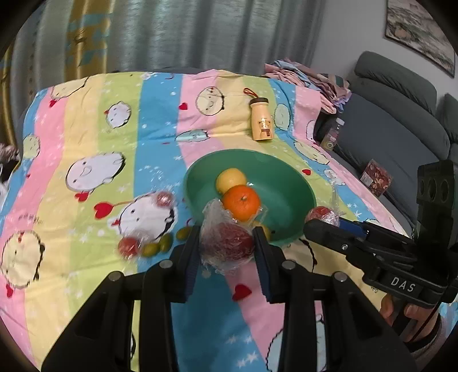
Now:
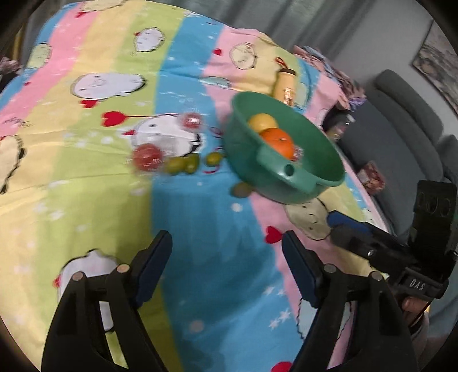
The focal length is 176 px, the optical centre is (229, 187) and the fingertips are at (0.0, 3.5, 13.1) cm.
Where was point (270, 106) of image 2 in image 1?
[235, 159]
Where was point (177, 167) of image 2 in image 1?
[152, 252]
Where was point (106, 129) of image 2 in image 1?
[99, 222]
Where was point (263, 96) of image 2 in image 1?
[225, 152]
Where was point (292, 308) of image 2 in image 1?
[260, 351]
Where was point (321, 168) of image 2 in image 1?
[298, 205]
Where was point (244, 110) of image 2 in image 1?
[210, 172]
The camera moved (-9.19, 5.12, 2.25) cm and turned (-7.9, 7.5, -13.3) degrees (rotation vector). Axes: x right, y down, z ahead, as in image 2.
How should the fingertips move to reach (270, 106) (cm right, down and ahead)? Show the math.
In image 1: (235, 159)
Lens distortion: too large to triangulate
Estimated depth ≈ 30.2 cm
Right of the camera ≈ 7.7 cm
Down from the camera ≈ -15.3 cm
Offset = (right, down, depth) − fingertips = (7.7, -15.3, 30.2) − (0.0, 3.5, 13.1) = (7.7, -18.8, 17.1) cm
If I closed now, would that point be between the fingertips? no
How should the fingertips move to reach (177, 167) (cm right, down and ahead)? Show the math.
In image 1: (152, 252)
Lens distortion: too large to triangulate
Estimated depth ≈ 18.1 cm
Right of the camera ≈ -5.6 cm
Down from the camera ≈ -2.1 cm
Offset = (right, down, depth) − fingertips = (-5.6, -2.1, 18.1) − (0.0, 3.5, 13.1) = (-5.6, -5.6, 5.0) cm
If I closed now, would that point be between the fingertips? no
